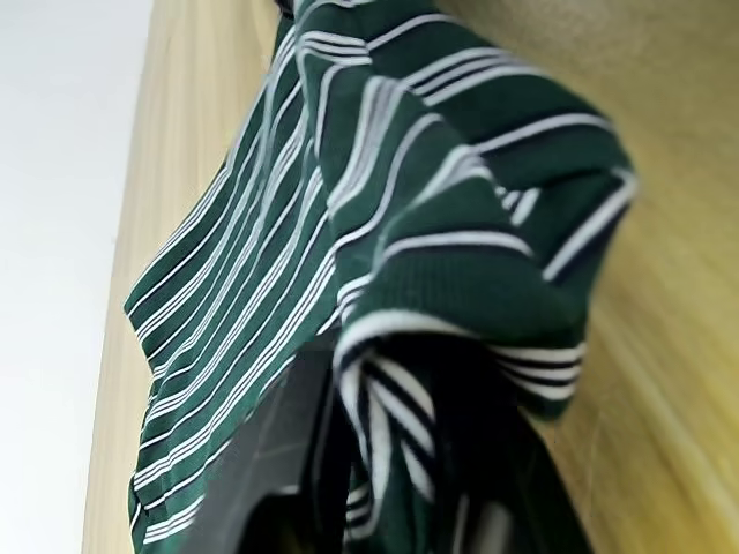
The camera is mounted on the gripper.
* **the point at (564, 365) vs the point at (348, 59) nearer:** the point at (564, 365)
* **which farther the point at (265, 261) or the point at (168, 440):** the point at (168, 440)
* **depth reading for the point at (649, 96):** 8.4 centimetres
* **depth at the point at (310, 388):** 6.2 centimetres
